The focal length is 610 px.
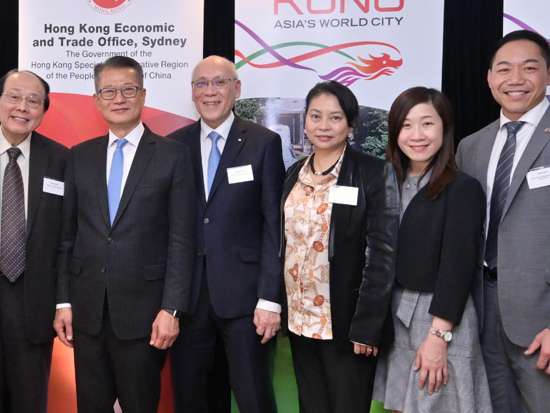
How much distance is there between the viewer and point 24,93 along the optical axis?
7.80ft

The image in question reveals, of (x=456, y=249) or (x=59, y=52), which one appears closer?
(x=456, y=249)

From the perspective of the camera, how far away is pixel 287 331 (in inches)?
103

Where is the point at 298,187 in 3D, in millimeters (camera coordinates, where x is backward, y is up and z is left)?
(-2448, 72, -67)

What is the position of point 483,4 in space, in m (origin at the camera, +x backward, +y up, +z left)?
(-3.75, 1.13, -1.12)

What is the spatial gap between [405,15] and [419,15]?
66 millimetres

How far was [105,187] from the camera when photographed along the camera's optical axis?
7.89ft

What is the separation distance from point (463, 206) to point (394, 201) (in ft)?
0.72

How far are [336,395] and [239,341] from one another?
0.43m

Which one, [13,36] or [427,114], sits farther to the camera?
[13,36]

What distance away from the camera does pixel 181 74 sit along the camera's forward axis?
3318 millimetres

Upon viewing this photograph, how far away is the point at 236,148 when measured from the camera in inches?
101

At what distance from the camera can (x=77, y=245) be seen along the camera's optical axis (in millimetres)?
2423

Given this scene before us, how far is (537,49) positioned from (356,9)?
45.7 inches

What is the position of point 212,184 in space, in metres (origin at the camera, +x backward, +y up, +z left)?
(-2.59, 0.09, 0.28)

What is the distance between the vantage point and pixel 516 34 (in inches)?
98.1

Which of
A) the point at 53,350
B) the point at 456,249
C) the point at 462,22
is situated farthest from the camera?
the point at 462,22

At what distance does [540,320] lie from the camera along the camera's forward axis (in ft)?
7.72

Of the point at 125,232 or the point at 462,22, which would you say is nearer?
the point at 125,232

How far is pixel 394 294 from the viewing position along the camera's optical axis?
237cm

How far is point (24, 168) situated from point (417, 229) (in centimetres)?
156

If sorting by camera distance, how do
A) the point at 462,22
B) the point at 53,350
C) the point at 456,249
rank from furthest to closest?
the point at 462,22 → the point at 53,350 → the point at 456,249

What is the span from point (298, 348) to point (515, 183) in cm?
99
